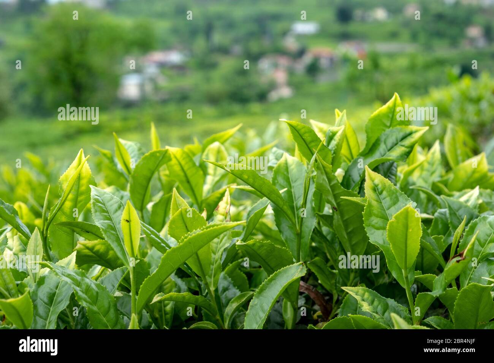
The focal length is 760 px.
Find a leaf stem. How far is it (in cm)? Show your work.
Pixel: (133, 289)
Opposite edges: (132, 264), (133, 313)
Apparent span = √((133 − 132)² + (313 − 264)²) = 49 px
Physical span ≈ 3.0 cm
Distance = focal length × physical span ÷ apparent span = 760 × 3.0 ÷ 49 = 46.5 cm
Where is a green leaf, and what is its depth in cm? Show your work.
Pixel: (381, 217)
Opposite edges: (366, 167), (400, 284)
Apparent span = √((400 − 366)² + (284 − 167)²) = 122 px
Physical span ≈ 7.5 cm
Distance = focal length × physical span ÷ apparent span = 760 × 7.5 ÷ 122 = 46.7 cm
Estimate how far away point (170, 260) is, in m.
0.447
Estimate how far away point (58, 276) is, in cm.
45.6
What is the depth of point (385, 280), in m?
0.506
